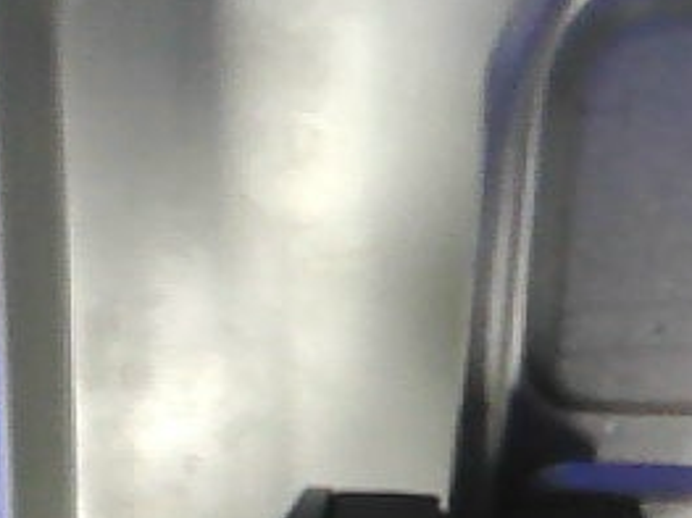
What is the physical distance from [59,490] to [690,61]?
0.535ft

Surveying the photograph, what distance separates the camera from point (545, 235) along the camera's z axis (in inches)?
4.93

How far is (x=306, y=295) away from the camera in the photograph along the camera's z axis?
9.92 inches

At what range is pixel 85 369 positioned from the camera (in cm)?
24.7

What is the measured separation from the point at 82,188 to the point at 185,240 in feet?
0.070

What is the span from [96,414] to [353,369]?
0.049 m

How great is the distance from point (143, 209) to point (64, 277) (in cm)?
2.0

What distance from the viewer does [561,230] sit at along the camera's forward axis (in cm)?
12.5

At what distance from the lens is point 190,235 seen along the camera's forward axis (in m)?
0.251

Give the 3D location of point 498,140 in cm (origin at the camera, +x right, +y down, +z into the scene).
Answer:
(1.4, -1.1, 11.9)

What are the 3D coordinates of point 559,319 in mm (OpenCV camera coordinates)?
(21, 6, 127)

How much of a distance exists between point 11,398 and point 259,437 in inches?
1.80

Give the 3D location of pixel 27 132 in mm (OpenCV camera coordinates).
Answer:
(-59, -23, 248)

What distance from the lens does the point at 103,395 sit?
24.8cm

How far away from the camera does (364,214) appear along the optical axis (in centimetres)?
25.0

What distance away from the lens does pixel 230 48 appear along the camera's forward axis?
248mm

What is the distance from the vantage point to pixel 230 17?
0.247 m
